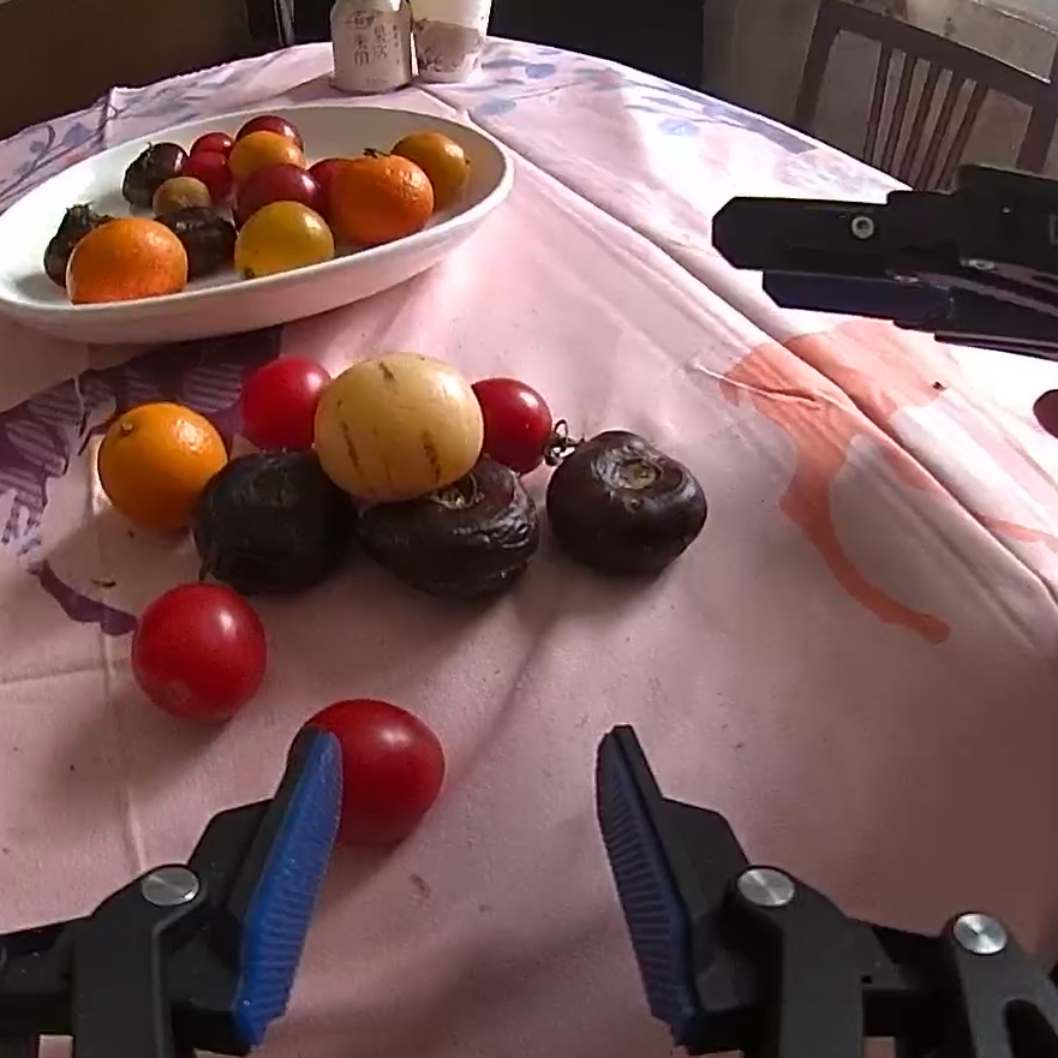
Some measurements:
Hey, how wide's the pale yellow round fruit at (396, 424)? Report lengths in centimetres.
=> 4 centimetres
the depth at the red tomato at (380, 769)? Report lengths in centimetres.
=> 13 centimetres
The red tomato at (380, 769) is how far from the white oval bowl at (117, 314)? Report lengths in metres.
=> 0.18 metres
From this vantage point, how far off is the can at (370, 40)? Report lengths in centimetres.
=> 48 centimetres
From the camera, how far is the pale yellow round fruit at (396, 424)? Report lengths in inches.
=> 6 inches
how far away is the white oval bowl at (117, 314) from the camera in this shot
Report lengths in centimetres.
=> 22 centimetres
